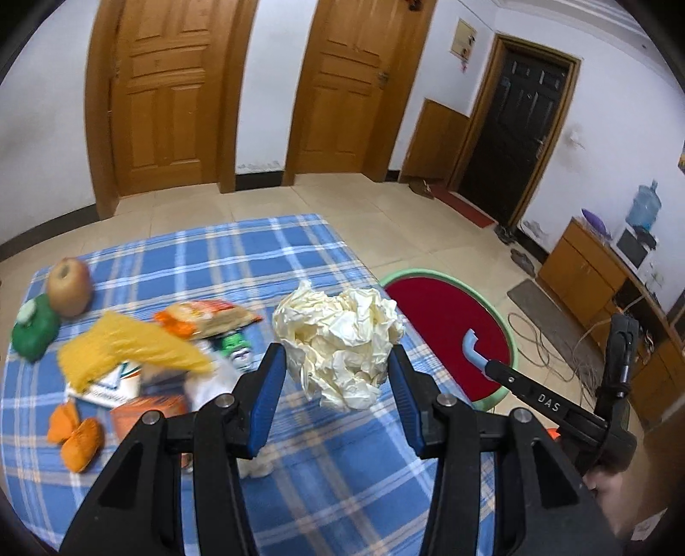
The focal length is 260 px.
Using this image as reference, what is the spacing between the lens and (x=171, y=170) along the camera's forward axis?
1438 mm

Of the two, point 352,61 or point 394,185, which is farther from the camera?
point 394,185

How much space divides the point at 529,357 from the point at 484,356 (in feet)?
3.302

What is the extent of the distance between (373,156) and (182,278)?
7.378 feet

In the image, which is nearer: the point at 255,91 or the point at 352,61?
the point at 255,91

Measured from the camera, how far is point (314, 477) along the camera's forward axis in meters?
0.162

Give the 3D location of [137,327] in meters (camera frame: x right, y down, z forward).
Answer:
(-0.137, 0.030, 0.139)

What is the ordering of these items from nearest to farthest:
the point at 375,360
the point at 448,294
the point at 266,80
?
1. the point at 375,360
2. the point at 448,294
3. the point at 266,80

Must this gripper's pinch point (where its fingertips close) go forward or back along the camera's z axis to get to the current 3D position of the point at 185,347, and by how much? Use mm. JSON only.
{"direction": "forward", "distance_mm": 29}

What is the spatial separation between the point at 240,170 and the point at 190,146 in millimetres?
423

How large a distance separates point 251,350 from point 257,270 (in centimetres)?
11.7

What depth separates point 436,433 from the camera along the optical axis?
0.210 ft

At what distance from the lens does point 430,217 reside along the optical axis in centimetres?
194.2

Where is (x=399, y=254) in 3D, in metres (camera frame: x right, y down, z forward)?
(0.334, -0.158, 1.441)

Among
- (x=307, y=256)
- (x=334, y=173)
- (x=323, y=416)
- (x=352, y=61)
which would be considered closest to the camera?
(x=323, y=416)

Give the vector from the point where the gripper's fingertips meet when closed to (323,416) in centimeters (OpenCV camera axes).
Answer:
(-1.4, 7.9, 7.4)

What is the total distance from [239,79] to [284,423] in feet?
5.456

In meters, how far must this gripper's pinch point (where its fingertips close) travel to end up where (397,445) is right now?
0.134

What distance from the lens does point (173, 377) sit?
0.582 feet

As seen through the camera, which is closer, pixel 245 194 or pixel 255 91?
pixel 255 91

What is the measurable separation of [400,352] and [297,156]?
6.133ft

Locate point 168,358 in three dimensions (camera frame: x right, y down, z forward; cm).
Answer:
(-10.7, 4.7, 13.5)

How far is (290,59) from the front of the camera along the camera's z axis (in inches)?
44.94

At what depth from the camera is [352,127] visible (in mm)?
1949

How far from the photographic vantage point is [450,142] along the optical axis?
224.8cm

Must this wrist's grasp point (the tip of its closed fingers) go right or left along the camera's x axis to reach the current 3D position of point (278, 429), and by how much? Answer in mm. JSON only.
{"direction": "left", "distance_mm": 50}

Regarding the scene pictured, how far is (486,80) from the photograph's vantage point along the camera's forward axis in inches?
69.25
